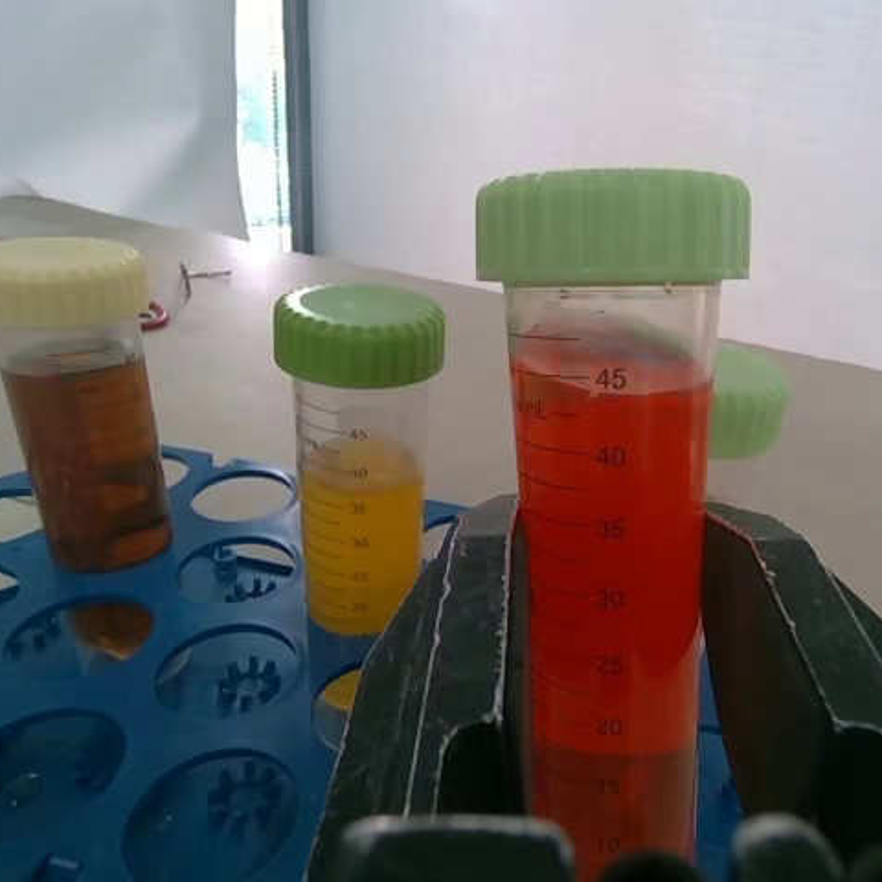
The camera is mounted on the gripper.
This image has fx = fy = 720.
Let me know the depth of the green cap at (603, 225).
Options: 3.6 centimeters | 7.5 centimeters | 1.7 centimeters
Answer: 7.5 centimeters
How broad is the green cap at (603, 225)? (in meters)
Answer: 0.012 meters
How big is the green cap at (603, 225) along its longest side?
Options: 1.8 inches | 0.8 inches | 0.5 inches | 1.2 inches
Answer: 1.2 inches
